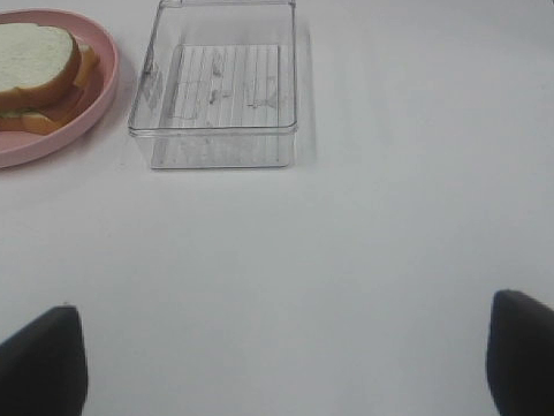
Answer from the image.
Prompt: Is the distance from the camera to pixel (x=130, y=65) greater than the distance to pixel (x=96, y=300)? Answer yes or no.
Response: Yes.

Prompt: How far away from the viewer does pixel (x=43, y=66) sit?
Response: 48.6 centimetres.

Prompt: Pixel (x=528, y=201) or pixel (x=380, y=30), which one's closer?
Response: Pixel (x=528, y=201).

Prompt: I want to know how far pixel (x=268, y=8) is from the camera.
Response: 55.0 centimetres.

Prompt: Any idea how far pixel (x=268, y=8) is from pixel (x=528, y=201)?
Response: 29.4 centimetres.

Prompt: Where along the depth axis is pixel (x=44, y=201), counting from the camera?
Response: 45.1 centimetres.

